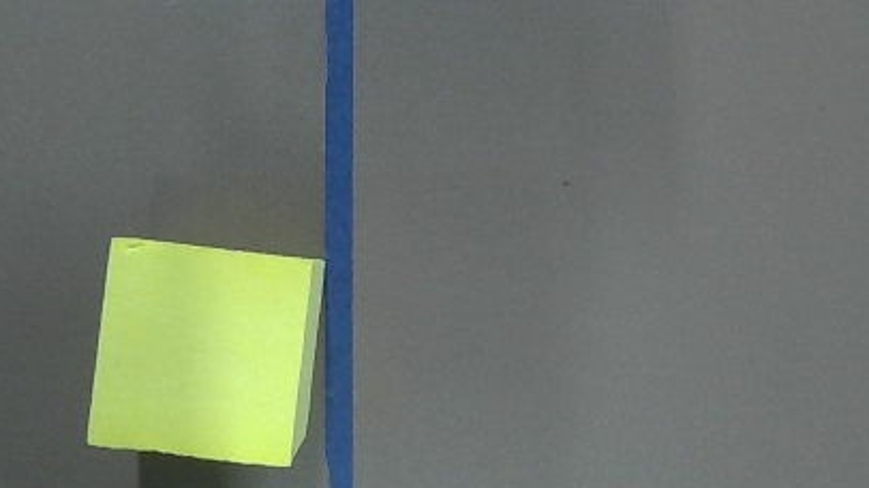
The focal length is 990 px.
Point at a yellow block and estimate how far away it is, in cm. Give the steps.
Pixel: (210, 330)
Endpoints: (194, 455), (218, 248)
Size in pixels = √((218 − 194)² + (455 − 248)²) = 208 px
Actual size ≈ 6.1 cm
Depth = focal length × actual size ÷ size in pixels = 990 × 6.1 ÷ 208 = 29.0 cm
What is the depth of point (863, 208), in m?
0.36
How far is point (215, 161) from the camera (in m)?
0.35
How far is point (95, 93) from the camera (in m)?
0.35
